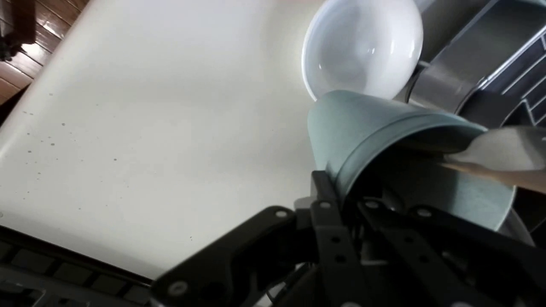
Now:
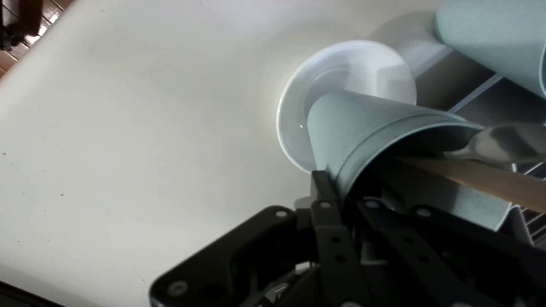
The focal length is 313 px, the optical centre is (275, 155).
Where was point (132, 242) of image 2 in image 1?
[180, 200]
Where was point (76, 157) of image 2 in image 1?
[126, 121]
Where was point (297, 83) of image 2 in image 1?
[317, 27]
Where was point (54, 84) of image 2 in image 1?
[104, 53]
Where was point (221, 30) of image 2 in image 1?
out of view
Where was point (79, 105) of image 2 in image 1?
[126, 71]
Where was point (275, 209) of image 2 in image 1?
on the gripper
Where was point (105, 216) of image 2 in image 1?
[155, 177]
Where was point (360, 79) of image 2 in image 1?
[370, 21]
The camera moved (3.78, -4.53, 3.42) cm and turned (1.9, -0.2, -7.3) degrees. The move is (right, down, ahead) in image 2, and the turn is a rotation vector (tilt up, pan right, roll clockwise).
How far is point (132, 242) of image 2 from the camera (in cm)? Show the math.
In image 1: (180, 200)
Lens distortion: small
Corrected for the turn = (180, 200) rotated by (-1.9, 0.2, 7.3) degrees = (175, 198)
Disparity in y = 198 - 242 = -44 px
Pixels from centre = 198 - 155 = 43 px
Depth = (focal length * move down - pixels from centre * move ahead) / disparity = (313 * (-4.53) - 43 * 3.42) / (-44) = (-1417.89 - 147.06) / (-44) = -1564.95 / (-44) = 35.6 cm
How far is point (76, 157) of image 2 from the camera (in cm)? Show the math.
In image 1: (126, 121)
Lens distortion: small
Corrected for the turn = (126, 121) rotated by (-1.9, 0.2, 7.3) degrees = (133, 113)
Disparity in x = 133 - 76 = 57 px
Pixels from centre = 133 - 275 = -142 px
Depth = (focal length * move right - pixels from centre * move ahead) / disparity = (313 * 3.78 - (-142) * 3.42) / 57 = (1183.14 - (-485.64)) / 57 = 1668.78 / 57 = 29.3 cm
